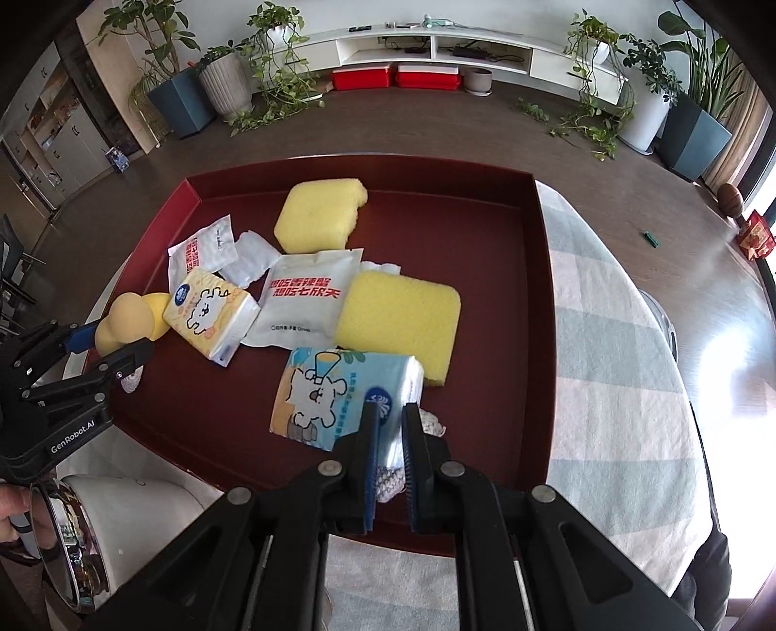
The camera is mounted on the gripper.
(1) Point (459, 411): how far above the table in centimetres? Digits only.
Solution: 0.0
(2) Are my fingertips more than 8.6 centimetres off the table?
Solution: nope
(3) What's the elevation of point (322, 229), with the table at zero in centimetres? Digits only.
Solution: 2.4
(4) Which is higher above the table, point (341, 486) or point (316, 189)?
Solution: point (341, 486)
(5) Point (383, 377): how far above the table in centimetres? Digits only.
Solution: 4.4
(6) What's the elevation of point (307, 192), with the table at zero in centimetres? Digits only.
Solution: 2.8
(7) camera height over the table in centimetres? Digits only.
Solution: 17.4
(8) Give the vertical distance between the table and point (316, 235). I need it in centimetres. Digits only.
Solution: 2.2
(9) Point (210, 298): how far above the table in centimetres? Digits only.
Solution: 2.8
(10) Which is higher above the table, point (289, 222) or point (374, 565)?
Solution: point (289, 222)
